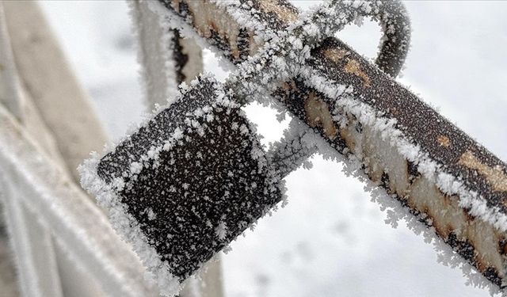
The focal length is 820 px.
From where the picture was taken, the padlock seen at column 185, row 181 is about 30.6 cm away.
From where the picture was taken, point column 390, row 119 is about 29.9 cm away.
From where the picture was taken, point column 482, row 212 is about 28.1 cm away.
